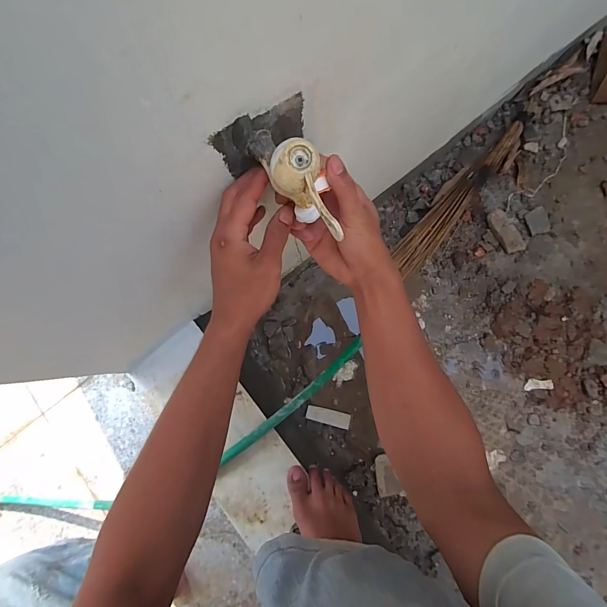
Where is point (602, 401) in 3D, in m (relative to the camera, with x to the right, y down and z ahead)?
(0.659, 0.216, 0.780)

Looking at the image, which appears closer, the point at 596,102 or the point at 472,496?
the point at 472,496

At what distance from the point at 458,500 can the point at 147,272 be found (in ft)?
1.731

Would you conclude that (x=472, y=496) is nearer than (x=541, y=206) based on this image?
Yes

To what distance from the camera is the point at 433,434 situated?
36.6 centimetres

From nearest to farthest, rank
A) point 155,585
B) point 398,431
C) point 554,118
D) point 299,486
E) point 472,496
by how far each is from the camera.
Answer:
1. point 155,585
2. point 472,496
3. point 398,431
4. point 299,486
5. point 554,118

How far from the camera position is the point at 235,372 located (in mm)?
356

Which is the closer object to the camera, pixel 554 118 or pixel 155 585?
pixel 155 585

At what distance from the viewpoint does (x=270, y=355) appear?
0.841 metres

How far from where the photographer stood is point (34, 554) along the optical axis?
0.489 meters

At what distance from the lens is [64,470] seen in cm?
88.6

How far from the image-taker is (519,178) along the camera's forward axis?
832mm

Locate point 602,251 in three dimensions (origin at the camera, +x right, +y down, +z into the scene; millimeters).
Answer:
(679, -118, 803)

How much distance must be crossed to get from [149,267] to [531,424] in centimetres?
85.8

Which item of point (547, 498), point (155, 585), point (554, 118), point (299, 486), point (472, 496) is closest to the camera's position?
point (155, 585)

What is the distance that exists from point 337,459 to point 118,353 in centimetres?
51.3

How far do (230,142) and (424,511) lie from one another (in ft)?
1.337

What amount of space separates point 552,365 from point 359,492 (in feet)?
1.685

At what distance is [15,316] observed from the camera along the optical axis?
42.8 centimetres

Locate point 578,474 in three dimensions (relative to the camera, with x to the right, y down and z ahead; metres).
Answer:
(0.597, 0.371, 0.768)

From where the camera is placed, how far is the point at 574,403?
2.571 feet

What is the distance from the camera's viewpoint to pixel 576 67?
0.811 m

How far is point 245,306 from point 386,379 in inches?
6.92
